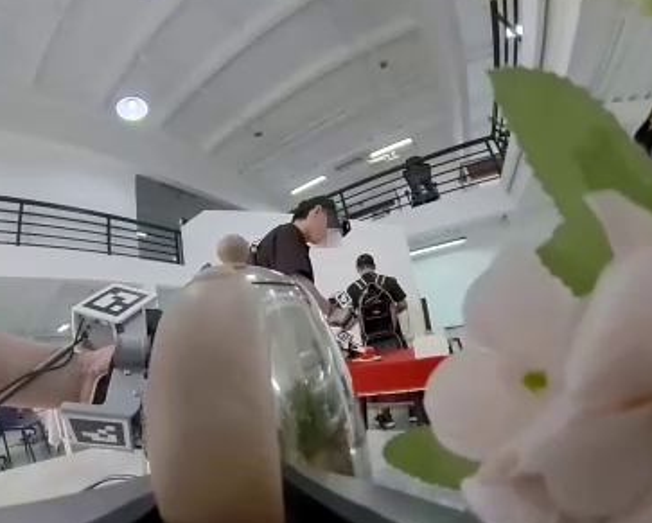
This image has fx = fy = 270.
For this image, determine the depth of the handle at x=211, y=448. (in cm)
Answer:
Estimated at 6.3 centimetres.
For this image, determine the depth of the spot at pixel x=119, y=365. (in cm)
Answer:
Estimated at 17.4 centimetres.
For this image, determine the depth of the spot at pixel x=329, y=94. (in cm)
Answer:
Estimated at 616.3 centimetres.
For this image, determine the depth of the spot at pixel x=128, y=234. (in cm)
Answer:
Estimated at 423.7 centimetres.
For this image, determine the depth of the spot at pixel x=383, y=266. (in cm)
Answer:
Estimated at 339.4 centimetres.
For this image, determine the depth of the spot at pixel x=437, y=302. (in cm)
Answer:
Estimated at 519.3 centimetres.
